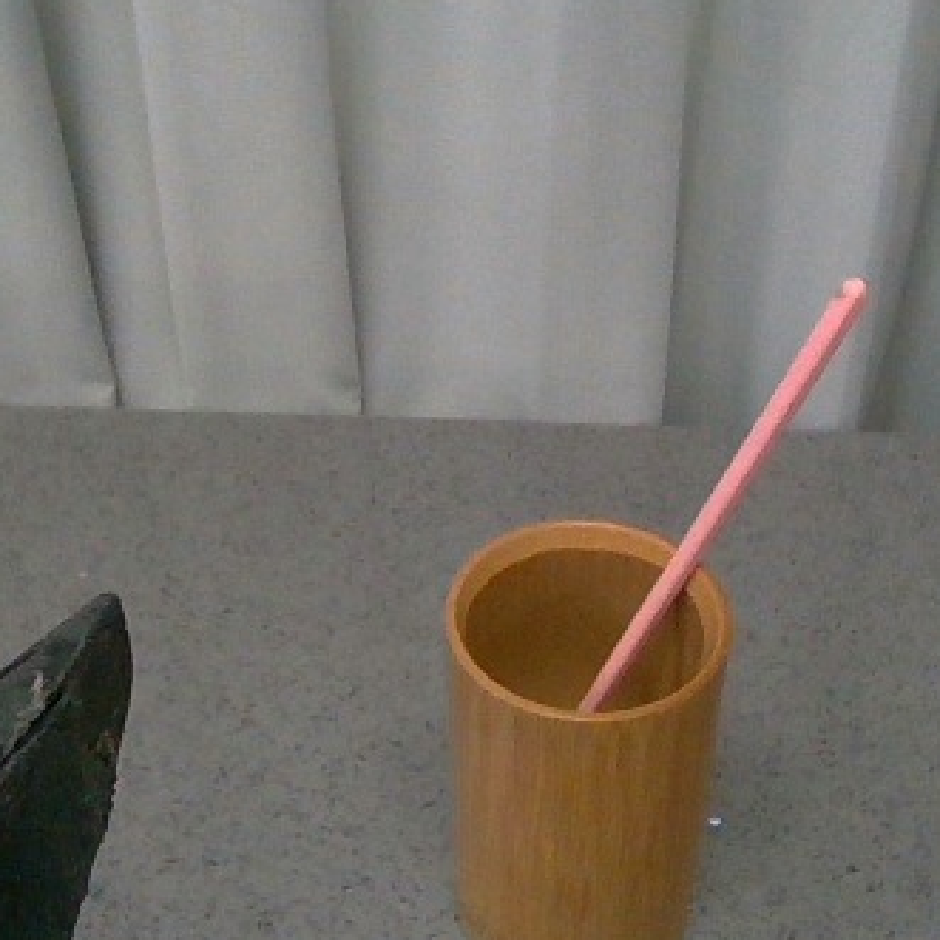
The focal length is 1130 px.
Operator: what in-plane offset gets the end effector aligned with the wooden holder near column 580, row 810 in the wrist cam view
Options: right by 19 mm / down by 182 mm | right by 19 mm / up by 182 mm
Robot: right by 19 mm / down by 182 mm
Operator: my fingertips and the salmon-pink chopstick near column 827, row 336: how far apart?
Options: 333 mm | 230 mm | 159 mm
Robot: 230 mm
Operator: Depth estimate for the wooden holder near column 580, row 810, please.
Options: 300 mm | 550 mm
Robot: 300 mm
